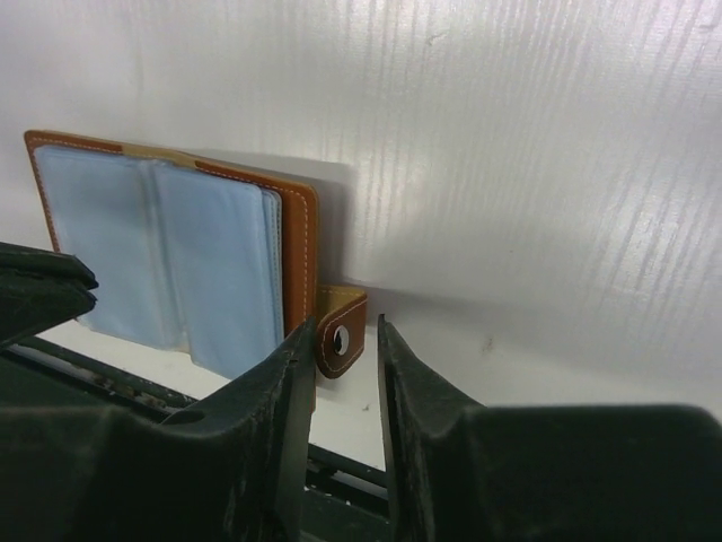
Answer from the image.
How far is point (49,150) from where the picture was taken? I'd say 18.9 cm.
Which is nearer to the camera, would you say: point (450,238) or point (26,197)? Point (450,238) is closer to the camera.
Distance from camera to point (554,385): does it exceed 30 cm? (Y/N) N.
Measure how far point (466,464) and point (26,197) are from each other. 27.3 cm or so.
From the camera's point of view, is point (246,75) more than 7 cm away? (Y/N) Y.
which one is more distant point (466,464) or point (431,259) Point (431,259).
